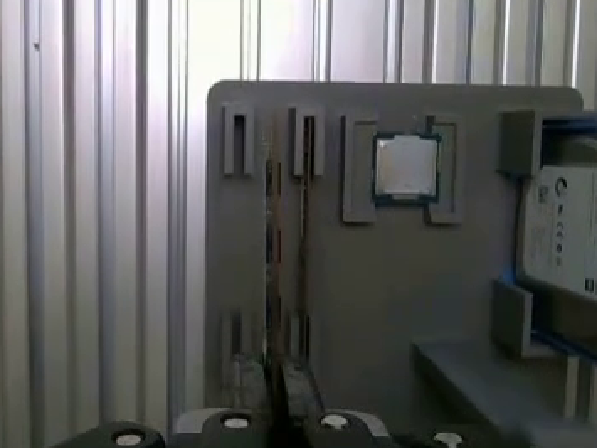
Question: If every pixel's x is replaced by image width minus x, does the ram at pixel (280, 275) then sit to the left or right of the chip at pixel (406, 167)?
A) right
B) left
Answer: A

Question: Sweeping a sheet leftward across the whole view, which ends up covered last: the ram at pixel (280, 275) or the chip at pixel (406, 167)?
A) the chip
B) the ram
Answer: B

